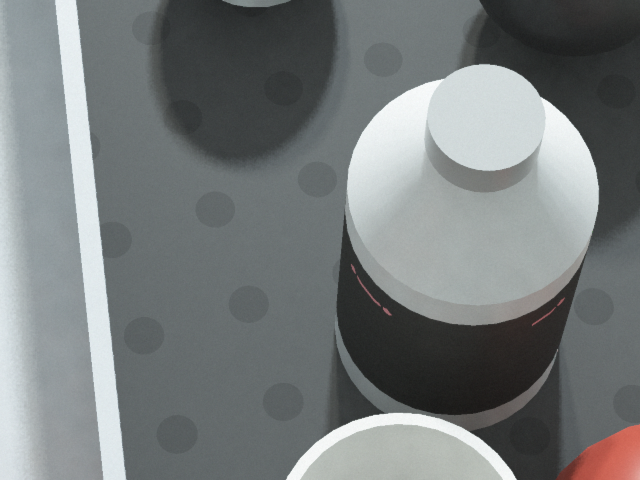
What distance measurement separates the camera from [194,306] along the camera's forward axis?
821 mm

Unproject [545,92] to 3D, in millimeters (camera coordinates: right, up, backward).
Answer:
(70, 46, -853)

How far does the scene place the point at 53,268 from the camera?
0.82 m

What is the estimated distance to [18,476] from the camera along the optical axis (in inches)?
31.27

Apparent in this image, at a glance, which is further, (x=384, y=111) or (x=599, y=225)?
(x=599, y=225)

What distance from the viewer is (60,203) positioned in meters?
0.83

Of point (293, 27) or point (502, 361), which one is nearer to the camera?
point (502, 361)

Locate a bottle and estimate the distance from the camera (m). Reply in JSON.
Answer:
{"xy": [462, 247], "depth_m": 0.709}

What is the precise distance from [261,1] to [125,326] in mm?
108

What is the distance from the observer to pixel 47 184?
83.2 cm

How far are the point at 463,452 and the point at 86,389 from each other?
0.15m

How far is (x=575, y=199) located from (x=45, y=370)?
0.18m

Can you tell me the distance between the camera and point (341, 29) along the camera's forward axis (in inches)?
33.86

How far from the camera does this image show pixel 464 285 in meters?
0.71

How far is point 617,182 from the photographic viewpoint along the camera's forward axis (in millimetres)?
841

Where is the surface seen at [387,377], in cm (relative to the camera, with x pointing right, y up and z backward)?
(1.9, -3.9, -78.3)

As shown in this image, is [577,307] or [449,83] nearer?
[449,83]

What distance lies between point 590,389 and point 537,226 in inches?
4.55
